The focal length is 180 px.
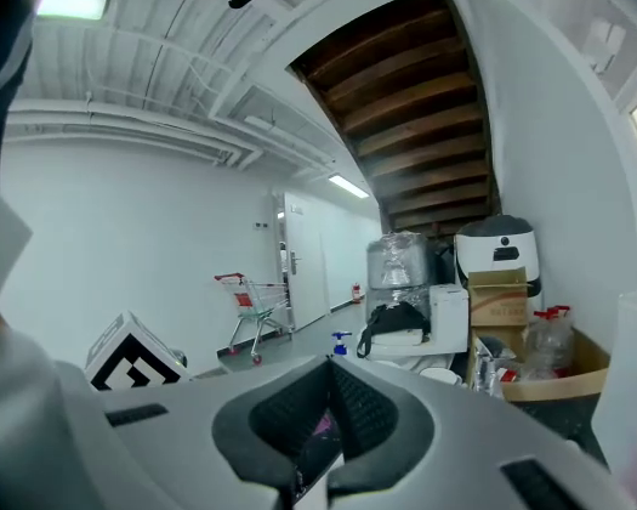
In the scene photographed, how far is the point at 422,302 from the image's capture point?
3.770ft

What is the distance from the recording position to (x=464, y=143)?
3.975 ft

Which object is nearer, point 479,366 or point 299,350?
point 479,366

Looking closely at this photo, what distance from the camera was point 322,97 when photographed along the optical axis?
4.243 ft

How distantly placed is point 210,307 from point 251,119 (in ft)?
6.190

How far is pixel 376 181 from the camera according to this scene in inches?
75.38

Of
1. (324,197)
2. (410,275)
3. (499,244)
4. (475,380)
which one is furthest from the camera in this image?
(324,197)

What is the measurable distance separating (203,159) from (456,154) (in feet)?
8.579

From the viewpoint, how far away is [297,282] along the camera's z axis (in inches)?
101.88

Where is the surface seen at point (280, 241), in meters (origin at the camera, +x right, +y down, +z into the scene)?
(-0.522, -0.195, 2.529)

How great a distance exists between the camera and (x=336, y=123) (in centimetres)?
143.2

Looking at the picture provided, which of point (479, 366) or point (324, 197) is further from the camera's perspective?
point (324, 197)

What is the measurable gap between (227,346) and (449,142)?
119.20 inches

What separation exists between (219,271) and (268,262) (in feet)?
2.197

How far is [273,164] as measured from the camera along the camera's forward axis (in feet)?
8.416

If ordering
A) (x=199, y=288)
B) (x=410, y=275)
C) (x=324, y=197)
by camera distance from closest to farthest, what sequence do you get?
(x=410, y=275) < (x=199, y=288) < (x=324, y=197)

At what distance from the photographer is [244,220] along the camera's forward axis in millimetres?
2201

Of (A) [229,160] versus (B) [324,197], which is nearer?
(A) [229,160]

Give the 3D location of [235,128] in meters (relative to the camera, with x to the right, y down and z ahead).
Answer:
(-0.798, -1.212, 1.509)

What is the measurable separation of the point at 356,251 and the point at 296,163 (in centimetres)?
242.2

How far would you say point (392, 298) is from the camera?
128.1 centimetres

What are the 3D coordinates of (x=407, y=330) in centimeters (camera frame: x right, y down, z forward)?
(50.9, 43.7, 93.3)

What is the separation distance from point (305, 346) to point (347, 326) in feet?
2.668
